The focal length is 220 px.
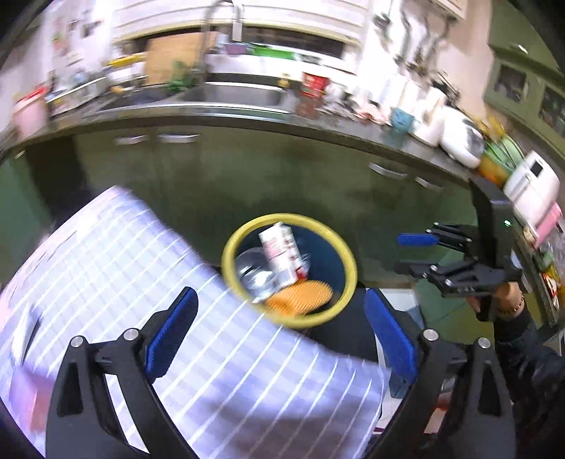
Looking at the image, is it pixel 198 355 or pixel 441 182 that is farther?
pixel 441 182

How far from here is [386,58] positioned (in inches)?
28.08

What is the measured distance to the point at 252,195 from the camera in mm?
695

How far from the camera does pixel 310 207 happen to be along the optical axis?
0.722 meters

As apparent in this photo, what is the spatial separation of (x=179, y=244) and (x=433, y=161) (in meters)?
0.763

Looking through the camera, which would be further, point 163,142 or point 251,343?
point 163,142

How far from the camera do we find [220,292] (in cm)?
26.7

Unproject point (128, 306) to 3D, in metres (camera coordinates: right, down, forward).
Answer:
(-0.199, 0.099, 0.220)

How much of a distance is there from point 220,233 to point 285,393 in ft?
2.329

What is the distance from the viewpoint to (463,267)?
0.178 metres

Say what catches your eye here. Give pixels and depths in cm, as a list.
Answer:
- checked tablecloth (219, 371): 19.8 cm

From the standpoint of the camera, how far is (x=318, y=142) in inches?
21.60

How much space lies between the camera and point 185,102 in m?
0.543

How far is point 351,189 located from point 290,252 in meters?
0.369

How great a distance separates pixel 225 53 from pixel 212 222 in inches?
32.68

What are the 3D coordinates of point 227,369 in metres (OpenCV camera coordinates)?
(-0.059, 0.154, 0.202)

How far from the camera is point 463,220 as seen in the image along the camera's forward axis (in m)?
0.710

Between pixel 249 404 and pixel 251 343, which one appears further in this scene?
pixel 251 343
